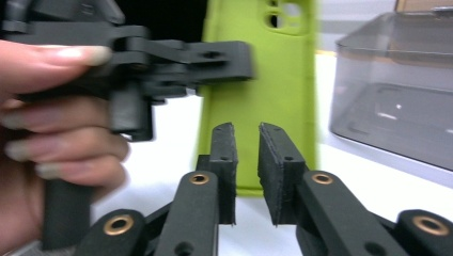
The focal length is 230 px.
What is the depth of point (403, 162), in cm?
21.3
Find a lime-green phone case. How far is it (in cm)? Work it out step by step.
Location: (263, 104)
Edge pixels: (204, 97), (314, 97)
Span in the image = 314 − 204 = 110 px
Real span ≈ 7.1 cm
Depth = focal length × real span / span in the image = 230 × 7.1 / 110 = 14.8 cm
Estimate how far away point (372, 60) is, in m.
0.197
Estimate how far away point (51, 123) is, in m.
0.114
